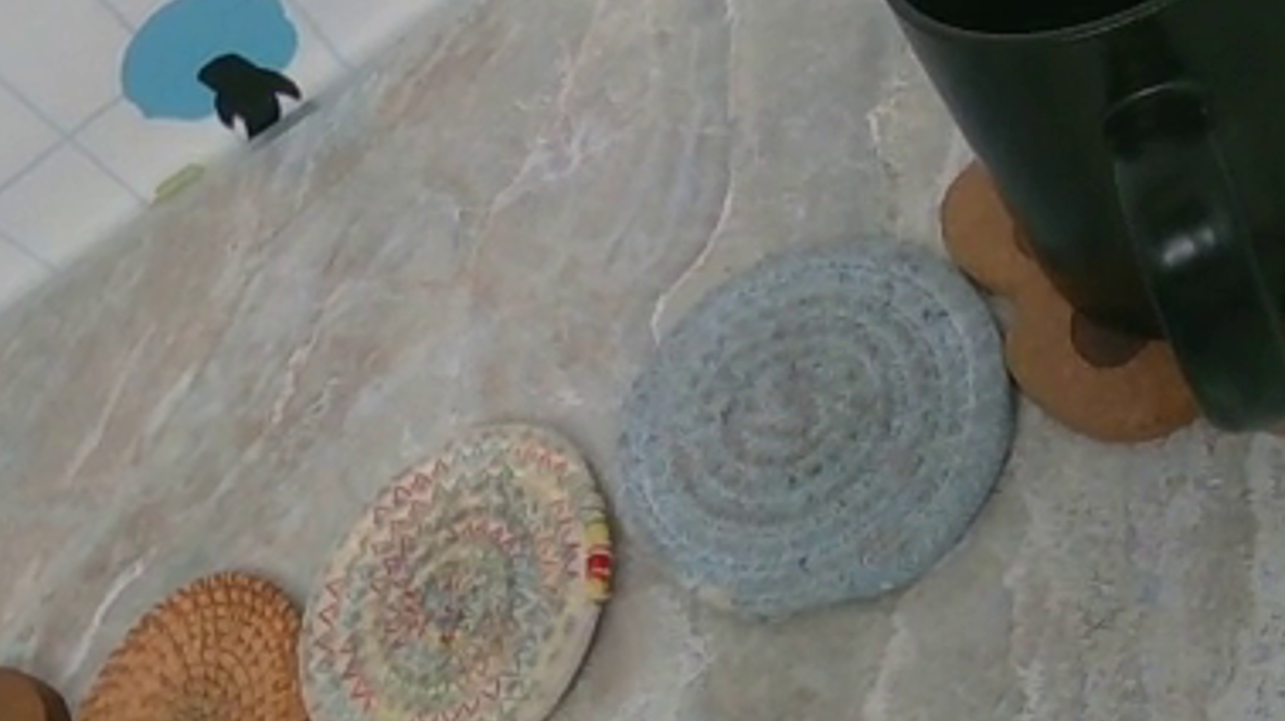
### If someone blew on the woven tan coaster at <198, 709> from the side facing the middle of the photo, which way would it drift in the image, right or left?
left

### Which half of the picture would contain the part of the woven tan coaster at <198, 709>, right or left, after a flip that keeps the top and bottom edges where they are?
right

